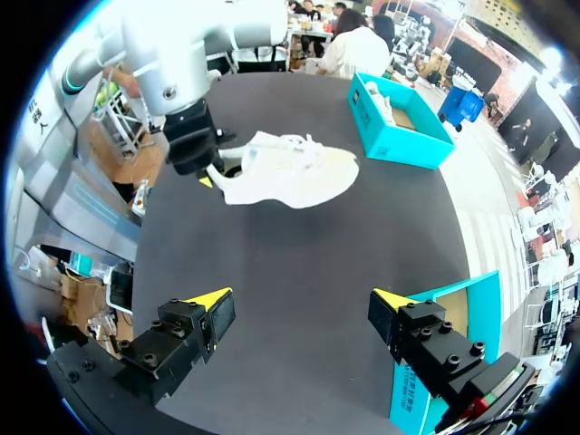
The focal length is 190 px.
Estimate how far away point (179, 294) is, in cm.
34.0
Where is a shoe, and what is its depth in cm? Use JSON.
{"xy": [290, 170], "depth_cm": 31.1}
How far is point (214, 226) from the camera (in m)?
0.411
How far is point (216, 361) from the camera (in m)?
0.296
